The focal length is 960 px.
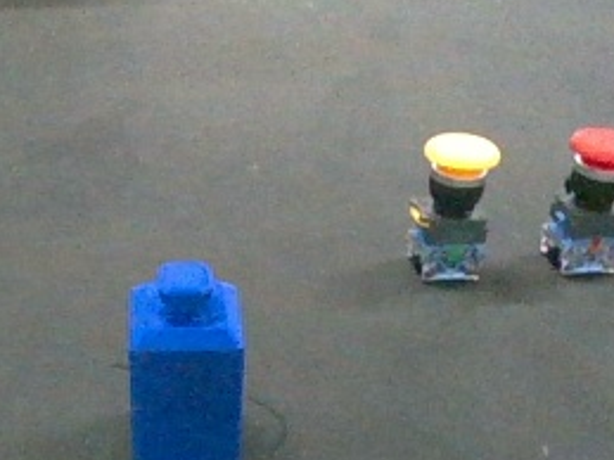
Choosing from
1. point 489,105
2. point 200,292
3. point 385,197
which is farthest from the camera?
point 489,105

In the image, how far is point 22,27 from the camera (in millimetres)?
951

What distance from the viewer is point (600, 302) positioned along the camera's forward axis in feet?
1.803

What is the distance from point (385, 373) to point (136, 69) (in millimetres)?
479

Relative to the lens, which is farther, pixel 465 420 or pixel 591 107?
pixel 591 107

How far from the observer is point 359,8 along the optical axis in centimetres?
106.4

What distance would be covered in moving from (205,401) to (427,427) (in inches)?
4.55

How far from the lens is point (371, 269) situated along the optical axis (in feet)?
1.841

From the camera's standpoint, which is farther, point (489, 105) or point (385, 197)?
point (489, 105)

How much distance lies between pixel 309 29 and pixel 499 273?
488 mm

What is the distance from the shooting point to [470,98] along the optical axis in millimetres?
839

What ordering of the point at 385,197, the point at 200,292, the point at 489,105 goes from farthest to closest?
the point at 489,105 → the point at 385,197 → the point at 200,292

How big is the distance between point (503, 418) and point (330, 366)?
84 millimetres

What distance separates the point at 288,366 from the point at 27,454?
0.136 m

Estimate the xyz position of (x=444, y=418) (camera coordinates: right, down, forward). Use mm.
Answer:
(61, 87, 452)

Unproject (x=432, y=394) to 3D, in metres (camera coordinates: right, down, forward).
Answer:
(0.058, 0.078, 0.465)

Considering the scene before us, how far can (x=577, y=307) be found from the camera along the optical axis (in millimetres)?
543

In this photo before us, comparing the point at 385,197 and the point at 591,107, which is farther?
the point at 591,107

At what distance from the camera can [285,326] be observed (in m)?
0.506

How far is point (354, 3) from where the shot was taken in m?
1.073

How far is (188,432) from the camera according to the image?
0.390m

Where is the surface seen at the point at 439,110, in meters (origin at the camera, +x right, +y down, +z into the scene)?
(0.104, -0.096, 0.806)

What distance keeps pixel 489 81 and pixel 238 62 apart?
0.726 ft
